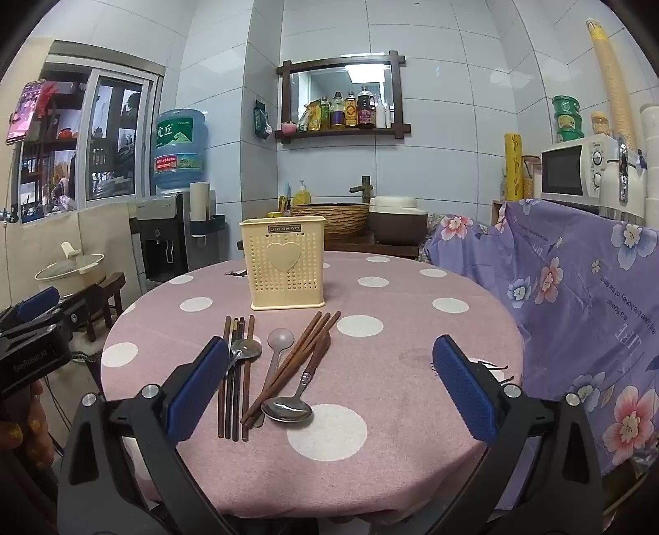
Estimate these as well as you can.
Tell me which of the spot at x=209, y=430 and the cream perforated plastic holder at x=284, y=268 sits nearer to the lens. Answer: The spot at x=209, y=430.
how much behind the spot at x=272, y=446 is the round pink polka-dot worktop at x=370, y=370
A rough figure will do. Answer: Around 10 cm.
When you look at this picture and think about how far things are from the camera, which would you say is nearer, the spot at x=373, y=60 or the spot at x=406, y=202? Answer: The spot at x=406, y=202.
